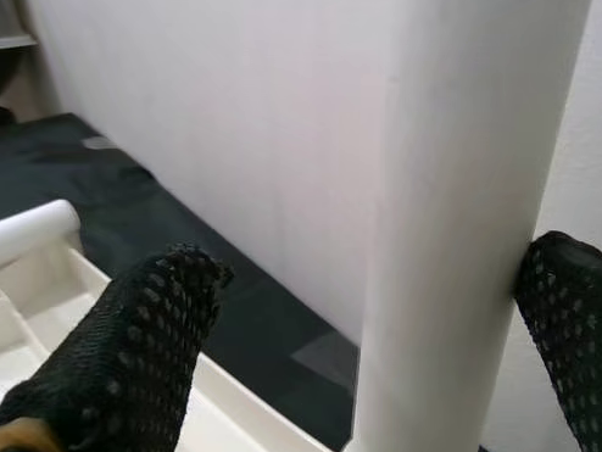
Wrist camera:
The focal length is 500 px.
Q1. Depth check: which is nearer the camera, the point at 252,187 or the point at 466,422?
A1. point at 466,422

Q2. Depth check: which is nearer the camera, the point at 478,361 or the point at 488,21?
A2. point at 488,21

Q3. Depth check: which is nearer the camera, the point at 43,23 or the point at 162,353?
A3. point at 162,353

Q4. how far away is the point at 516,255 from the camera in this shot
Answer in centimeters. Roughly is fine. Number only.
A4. 9

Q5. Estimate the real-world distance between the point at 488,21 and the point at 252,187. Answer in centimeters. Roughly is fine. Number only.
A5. 43

